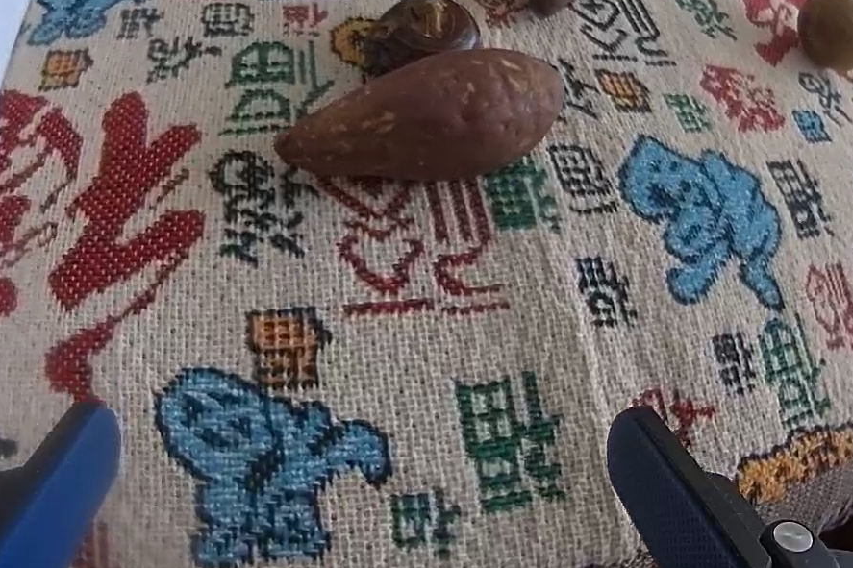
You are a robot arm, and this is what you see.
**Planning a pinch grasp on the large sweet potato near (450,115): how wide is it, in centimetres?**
3.5 centimeters.

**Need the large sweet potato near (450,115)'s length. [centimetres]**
8.5 centimeters.

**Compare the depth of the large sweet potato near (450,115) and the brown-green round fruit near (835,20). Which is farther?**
The brown-green round fruit.

